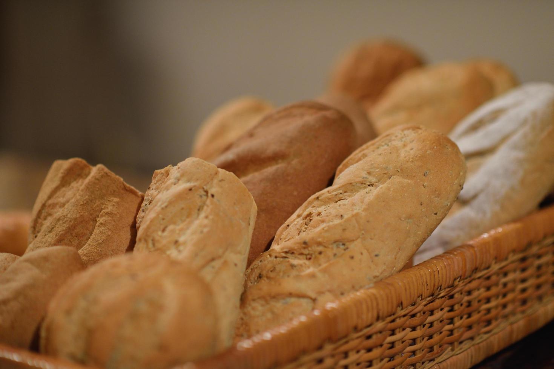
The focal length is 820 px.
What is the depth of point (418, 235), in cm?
48.5
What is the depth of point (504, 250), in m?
0.538
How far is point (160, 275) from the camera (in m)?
0.397
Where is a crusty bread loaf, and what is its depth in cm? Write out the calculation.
Location: (355, 227)
Opposite edges: (237, 328), (453, 144)
Apparent size = √((453 - 237)² + (328 - 144)²) = 284 px
True size ≈ 16.5 cm
Depth = focal length · true size / apparent size = 820 · 16.5 / 284 = 47.6 cm
